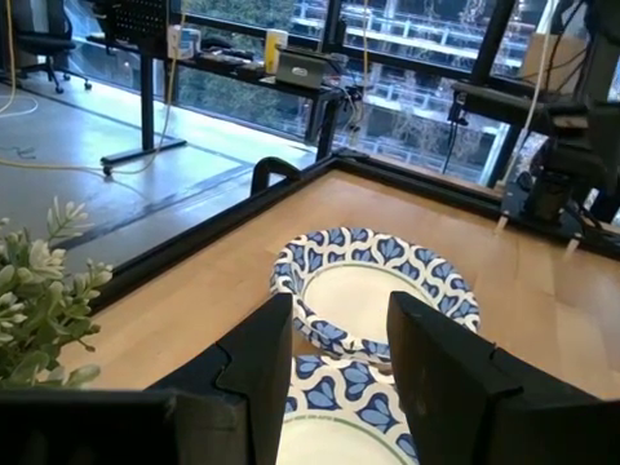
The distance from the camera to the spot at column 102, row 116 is 3478 millimetres.
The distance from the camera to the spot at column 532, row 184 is 672 millimetres.
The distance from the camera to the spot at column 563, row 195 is 646 millimetres.
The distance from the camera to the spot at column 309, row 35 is 3137 millimetres.
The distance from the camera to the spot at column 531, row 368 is 67 millimetres.
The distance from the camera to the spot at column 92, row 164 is 2706 millimetres.
